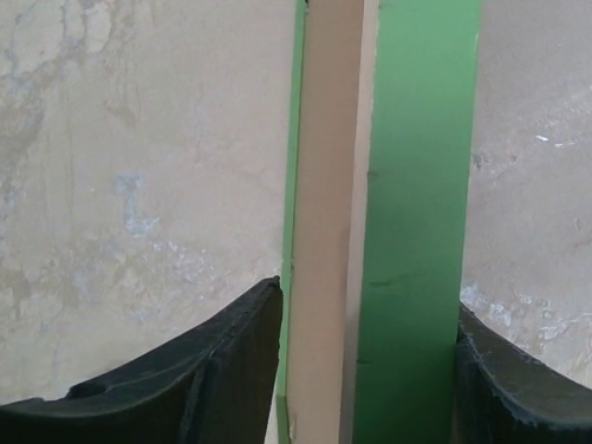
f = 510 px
How much distance lies between pixel 150,93 and pixel 223,13, point to point in centimetres?
9.3
How much distance lies between pixel 576,25 and pixel 275,240, point to point in centimetres?
29.4
How much distance lies between pixel 532,283 and pixel 143,185, point to point in centimetres?
33.7
